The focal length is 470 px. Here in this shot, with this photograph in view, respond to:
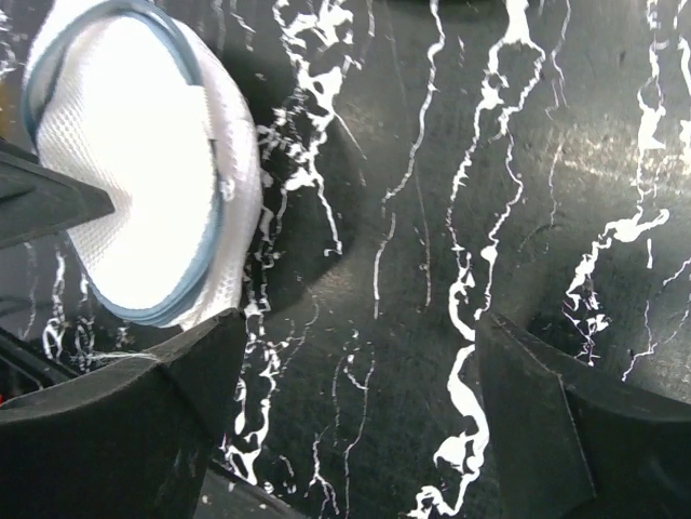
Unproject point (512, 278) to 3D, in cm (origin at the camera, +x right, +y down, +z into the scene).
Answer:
(7.4, 0.8, 20.3)

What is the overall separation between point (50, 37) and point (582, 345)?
295mm

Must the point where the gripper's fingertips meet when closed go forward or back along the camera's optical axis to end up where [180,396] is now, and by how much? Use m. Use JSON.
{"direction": "back", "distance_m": 0.047}

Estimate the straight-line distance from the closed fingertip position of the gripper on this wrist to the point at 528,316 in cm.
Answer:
9.2

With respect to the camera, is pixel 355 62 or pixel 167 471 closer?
pixel 167 471

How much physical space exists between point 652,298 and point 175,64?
22.5 centimetres

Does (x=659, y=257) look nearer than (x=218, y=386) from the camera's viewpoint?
No

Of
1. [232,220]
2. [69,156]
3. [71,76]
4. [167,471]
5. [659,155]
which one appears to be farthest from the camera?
[69,156]

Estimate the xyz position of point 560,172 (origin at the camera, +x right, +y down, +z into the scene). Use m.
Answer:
(0.090, -0.036, 0.189)

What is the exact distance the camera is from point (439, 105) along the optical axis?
216mm

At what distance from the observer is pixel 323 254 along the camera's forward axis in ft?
0.84

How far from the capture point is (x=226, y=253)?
0.753 ft

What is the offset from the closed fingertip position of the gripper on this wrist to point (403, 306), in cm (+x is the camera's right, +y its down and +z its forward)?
(2.5, 0.4, 8.3)

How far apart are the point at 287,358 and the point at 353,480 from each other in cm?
7.6

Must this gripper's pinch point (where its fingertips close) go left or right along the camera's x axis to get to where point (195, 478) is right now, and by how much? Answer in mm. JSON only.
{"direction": "left", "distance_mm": 39}

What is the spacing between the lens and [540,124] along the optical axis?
0.19 meters

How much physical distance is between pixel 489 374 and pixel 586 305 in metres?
0.09

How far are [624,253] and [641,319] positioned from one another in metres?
0.03

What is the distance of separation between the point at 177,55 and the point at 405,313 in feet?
0.52

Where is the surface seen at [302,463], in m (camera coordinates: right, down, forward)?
(-0.024, 0.118, 0.272)

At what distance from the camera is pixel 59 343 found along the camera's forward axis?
0.40 m

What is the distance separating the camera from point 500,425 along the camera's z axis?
4.58 inches

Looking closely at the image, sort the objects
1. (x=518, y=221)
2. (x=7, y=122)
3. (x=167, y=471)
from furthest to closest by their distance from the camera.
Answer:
(x=7, y=122) > (x=518, y=221) > (x=167, y=471)

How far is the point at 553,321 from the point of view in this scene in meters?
0.19

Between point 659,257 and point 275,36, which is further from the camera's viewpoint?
point 275,36

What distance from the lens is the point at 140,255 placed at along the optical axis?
25.2 cm

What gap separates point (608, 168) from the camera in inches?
7.08
